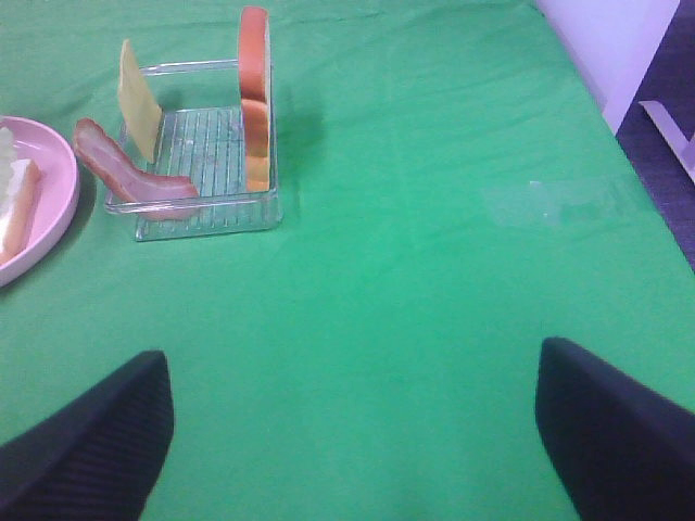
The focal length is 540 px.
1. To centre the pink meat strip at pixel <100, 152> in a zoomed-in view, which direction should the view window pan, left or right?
Left
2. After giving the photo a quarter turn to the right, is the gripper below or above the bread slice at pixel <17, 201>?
Below
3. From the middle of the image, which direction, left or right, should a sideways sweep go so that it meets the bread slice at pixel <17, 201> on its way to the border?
Left
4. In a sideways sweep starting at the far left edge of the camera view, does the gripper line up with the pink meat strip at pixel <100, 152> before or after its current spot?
Before
